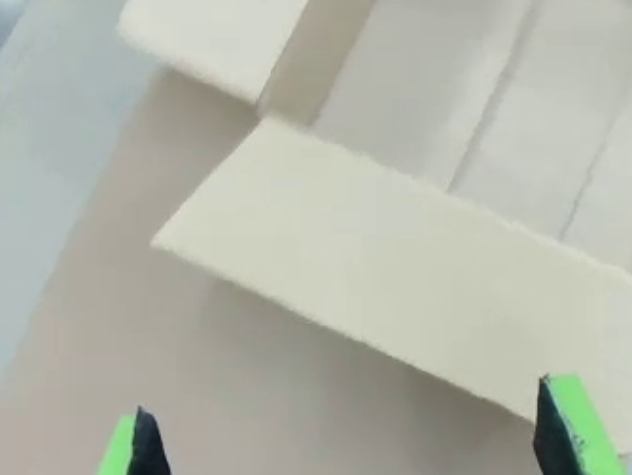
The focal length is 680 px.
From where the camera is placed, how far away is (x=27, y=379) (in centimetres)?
56.8

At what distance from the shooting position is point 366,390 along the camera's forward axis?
1.686 ft

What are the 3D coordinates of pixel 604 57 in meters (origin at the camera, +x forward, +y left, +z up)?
(0.512, -0.236, 0.147)

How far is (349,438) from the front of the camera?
51.1cm

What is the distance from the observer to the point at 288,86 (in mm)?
469

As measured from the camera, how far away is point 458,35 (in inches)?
21.16

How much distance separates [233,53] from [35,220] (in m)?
1.219

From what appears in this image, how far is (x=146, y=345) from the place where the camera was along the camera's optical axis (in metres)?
0.552

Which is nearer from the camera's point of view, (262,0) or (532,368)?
(532,368)

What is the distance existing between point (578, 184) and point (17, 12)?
4.988 ft

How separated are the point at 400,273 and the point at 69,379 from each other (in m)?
0.338

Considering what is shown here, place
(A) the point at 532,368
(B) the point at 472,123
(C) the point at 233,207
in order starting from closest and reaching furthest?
(A) the point at 532,368, (C) the point at 233,207, (B) the point at 472,123

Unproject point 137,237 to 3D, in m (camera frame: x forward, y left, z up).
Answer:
(0.567, 0.152, 0.000)

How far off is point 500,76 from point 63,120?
49.64 inches

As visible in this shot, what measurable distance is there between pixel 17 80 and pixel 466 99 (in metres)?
1.380

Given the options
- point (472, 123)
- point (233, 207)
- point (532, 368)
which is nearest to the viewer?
point (532, 368)

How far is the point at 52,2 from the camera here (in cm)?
158.8

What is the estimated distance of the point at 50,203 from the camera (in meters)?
1.500

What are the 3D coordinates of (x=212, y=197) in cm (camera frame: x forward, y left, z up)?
(39.8, 6.1, 2.3)

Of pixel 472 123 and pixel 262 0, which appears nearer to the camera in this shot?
pixel 262 0

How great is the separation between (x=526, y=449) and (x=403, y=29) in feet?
1.150

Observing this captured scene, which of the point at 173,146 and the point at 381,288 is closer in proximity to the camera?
the point at 381,288

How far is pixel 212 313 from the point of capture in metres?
0.546
